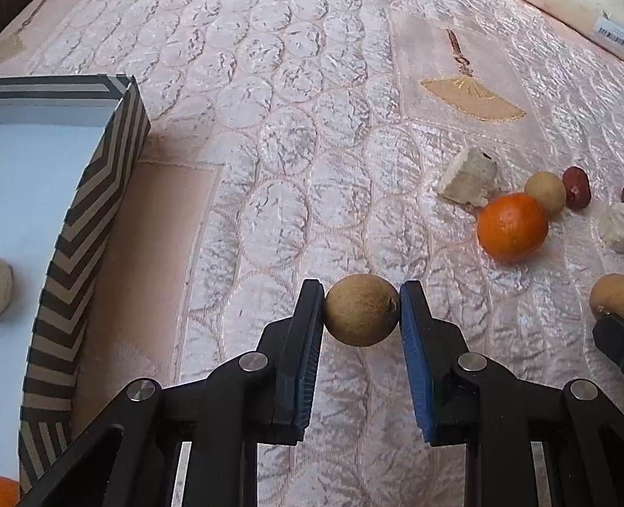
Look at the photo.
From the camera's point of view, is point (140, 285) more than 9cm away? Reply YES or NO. YES
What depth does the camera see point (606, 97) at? 23.7cm
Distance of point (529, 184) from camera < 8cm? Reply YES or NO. NO
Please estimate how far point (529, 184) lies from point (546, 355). 9.0cm
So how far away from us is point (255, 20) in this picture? 22.4cm
